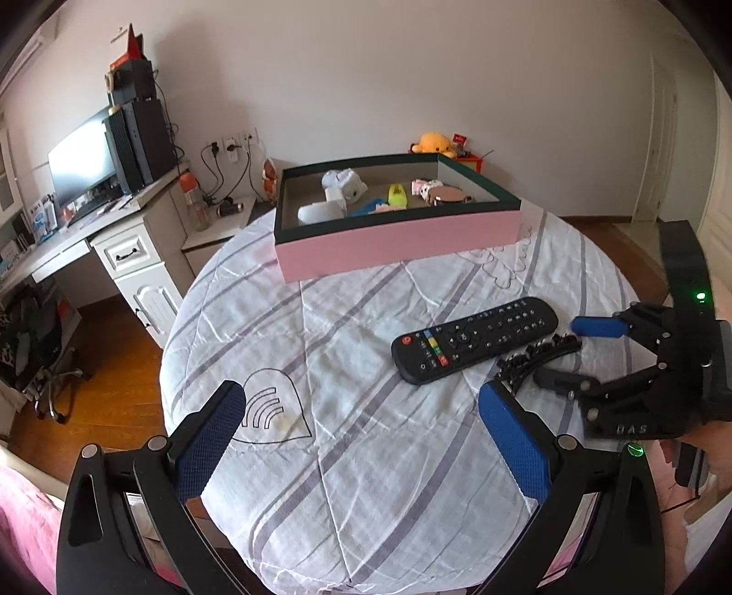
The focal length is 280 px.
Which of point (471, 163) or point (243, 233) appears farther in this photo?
point (471, 163)

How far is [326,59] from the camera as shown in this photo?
3.002 ft

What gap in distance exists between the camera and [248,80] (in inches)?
35.12

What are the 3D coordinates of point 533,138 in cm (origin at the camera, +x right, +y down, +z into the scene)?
(105.6, -99.7, 133.4)

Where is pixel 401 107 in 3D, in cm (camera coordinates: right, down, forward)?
(17.5, -91.6, 113.6)

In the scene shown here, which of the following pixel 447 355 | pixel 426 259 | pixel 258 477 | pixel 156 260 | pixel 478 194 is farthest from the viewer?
pixel 156 260

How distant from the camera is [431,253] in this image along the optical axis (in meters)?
0.298

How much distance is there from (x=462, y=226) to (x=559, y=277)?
0.126 meters

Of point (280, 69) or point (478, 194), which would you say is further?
point (280, 69)

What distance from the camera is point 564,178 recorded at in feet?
5.094

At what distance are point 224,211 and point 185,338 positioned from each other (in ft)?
3.486

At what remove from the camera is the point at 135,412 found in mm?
850

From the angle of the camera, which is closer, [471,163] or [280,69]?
[280,69]

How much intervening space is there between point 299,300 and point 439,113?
54.66 inches

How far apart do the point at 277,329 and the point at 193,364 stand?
8.1cm

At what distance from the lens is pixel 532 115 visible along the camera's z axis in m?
1.228

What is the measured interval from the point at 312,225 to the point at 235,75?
1217 millimetres

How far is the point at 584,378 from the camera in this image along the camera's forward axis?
14.1cm

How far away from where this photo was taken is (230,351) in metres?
0.212

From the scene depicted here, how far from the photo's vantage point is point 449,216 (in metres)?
0.274

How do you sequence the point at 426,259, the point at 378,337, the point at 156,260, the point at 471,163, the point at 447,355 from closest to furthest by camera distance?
the point at 447,355 → the point at 378,337 → the point at 426,259 → the point at 156,260 → the point at 471,163

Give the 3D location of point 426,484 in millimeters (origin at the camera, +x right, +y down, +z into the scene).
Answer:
(35, 105, 131)

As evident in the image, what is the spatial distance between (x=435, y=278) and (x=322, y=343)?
128 millimetres
